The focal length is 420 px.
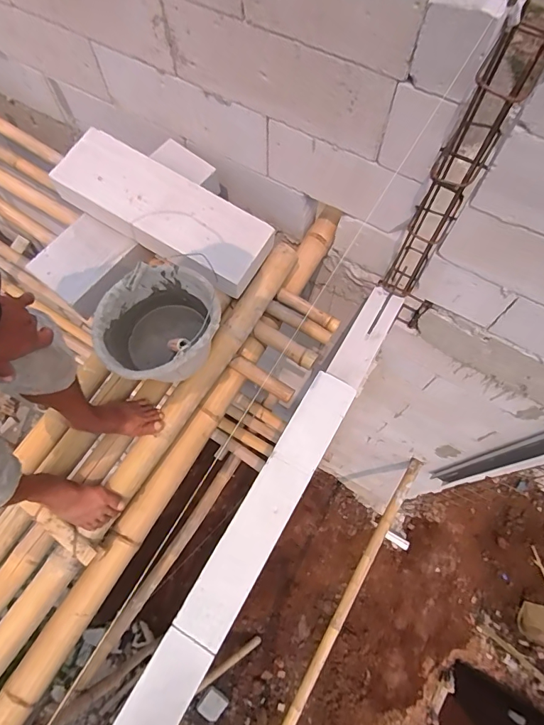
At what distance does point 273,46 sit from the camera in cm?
95.5

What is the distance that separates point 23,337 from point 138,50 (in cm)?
102.8

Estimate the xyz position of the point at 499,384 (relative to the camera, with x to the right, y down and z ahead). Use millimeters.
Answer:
(801, 80, 1478)

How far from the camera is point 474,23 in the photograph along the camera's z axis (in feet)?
2.364

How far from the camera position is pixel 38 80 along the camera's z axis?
1.522 m

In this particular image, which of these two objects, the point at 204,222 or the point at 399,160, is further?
the point at 204,222

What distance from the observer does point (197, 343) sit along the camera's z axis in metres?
0.896

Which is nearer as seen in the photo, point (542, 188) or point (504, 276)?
point (542, 188)

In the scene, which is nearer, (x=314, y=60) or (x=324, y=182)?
(x=314, y=60)

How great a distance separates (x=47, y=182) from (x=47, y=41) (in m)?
0.413

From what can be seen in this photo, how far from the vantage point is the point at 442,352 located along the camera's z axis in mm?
1516

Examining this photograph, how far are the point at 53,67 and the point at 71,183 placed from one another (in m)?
0.618

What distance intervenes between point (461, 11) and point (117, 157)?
34.23 inches

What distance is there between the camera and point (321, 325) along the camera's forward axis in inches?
48.17

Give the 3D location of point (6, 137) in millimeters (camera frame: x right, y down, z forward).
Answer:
(-920, -779, 1462)

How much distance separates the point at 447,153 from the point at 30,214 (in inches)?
49.65

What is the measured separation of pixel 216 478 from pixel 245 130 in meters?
2.048

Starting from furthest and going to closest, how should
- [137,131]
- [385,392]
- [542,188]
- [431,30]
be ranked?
[385,392] > [137,131] > [542,188] > [431,30]

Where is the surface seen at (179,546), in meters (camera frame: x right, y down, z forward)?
(-0.550, 1.090, 2.460)

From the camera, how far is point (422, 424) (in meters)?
2.112

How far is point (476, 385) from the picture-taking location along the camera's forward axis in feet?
5.139

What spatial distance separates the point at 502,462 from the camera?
6.268ft

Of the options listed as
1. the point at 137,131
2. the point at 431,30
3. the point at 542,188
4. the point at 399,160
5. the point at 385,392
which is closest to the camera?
the point at 431,30
